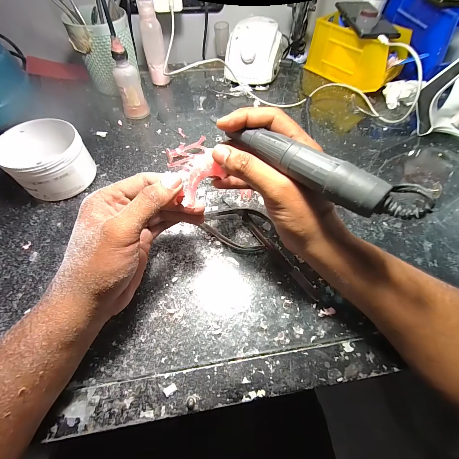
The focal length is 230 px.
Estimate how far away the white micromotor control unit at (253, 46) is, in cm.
47.1
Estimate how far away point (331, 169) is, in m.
0.165
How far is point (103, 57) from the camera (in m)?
0.367
